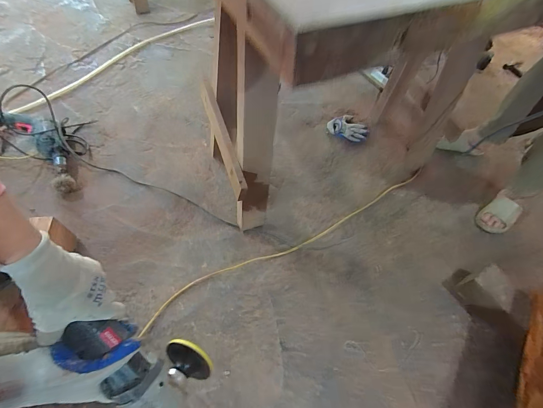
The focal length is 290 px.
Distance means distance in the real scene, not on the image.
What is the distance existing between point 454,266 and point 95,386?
0.966 meters

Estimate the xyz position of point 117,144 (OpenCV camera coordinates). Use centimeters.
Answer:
(-57.4, -22.3, 106.0)

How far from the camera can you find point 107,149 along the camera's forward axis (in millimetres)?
1046

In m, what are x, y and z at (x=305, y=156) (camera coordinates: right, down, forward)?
(0.132, -0.184, 1.105)

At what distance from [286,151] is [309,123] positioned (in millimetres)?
177

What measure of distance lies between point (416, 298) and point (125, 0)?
2.022m

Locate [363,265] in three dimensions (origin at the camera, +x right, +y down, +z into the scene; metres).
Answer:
(0.281, 0.187, 0.869)

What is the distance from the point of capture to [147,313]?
2.478 feet

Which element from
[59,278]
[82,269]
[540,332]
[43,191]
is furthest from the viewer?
[43,191]

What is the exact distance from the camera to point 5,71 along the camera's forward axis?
1.237 meters

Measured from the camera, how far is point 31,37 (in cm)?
136.1

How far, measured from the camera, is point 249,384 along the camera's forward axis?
2.284 ft

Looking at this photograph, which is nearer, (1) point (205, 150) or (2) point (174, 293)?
(2) point (174, 293)

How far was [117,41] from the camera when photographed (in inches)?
54.58

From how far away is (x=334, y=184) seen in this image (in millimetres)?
1042

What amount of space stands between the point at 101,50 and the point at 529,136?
194.1cm

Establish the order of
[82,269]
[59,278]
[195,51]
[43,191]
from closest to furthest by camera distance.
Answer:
[59,278]
[82,269]
[43,191]
[195,51]

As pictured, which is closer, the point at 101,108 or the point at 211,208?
the point at 211,208

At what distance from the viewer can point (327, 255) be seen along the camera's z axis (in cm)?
88.3

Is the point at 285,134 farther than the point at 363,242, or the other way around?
the point at 285,134

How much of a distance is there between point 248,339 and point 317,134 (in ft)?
2.599

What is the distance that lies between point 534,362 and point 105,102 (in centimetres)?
158.9

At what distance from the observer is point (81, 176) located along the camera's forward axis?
37.95 inches
